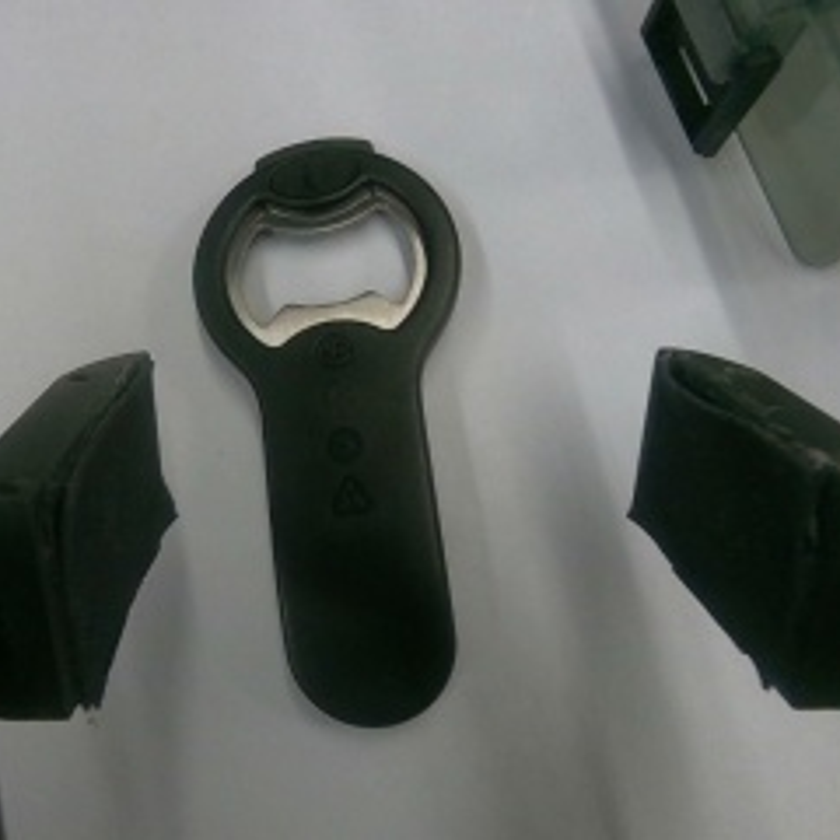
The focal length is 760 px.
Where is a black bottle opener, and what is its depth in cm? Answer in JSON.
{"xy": [327, 358], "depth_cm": 12.2}
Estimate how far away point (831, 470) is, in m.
0.068
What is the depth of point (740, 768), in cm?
11.2
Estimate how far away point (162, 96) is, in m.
0.148
